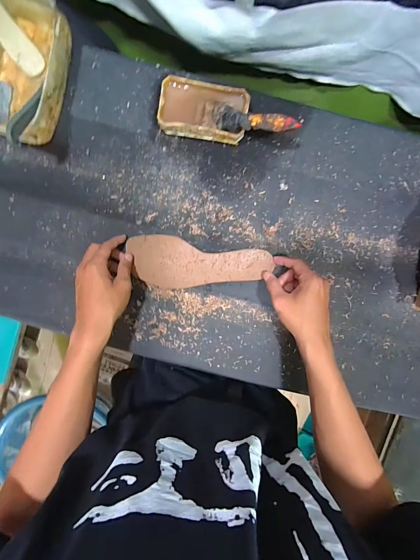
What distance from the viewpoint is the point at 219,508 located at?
220mm

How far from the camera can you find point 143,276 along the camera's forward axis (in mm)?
467

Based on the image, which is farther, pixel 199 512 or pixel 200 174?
pixel 200 174

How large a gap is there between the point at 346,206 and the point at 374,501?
414mm

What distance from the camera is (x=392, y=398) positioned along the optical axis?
506 mm

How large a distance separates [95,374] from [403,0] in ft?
2.373

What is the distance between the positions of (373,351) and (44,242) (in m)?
0.603

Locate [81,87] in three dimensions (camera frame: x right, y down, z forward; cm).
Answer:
(-19.6, -29.3, 42.7)

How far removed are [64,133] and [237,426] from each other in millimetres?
511

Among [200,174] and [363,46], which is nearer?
[200,174]

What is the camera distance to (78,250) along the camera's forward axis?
1.560ft

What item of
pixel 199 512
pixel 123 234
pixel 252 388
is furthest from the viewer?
pixel 252 388

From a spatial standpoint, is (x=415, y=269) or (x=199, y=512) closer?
(x=199, y=512)

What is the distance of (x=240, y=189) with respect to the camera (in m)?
0.473

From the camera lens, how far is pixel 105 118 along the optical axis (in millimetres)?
437

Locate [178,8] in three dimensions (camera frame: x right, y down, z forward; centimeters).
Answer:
(-5.3, -46.0, 47.5)

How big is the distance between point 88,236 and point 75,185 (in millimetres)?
97

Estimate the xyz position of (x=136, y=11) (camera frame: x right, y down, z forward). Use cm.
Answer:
(-15.6, -56.5, 59.2)

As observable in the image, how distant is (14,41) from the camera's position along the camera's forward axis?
400mm

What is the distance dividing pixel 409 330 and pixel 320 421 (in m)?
0.253

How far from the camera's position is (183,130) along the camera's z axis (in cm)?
40.6

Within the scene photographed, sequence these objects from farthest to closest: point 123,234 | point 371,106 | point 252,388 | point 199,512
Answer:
point 371,106 > point 252,388 > point 123,234 > point 199,512

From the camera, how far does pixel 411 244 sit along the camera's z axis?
0.501 meters
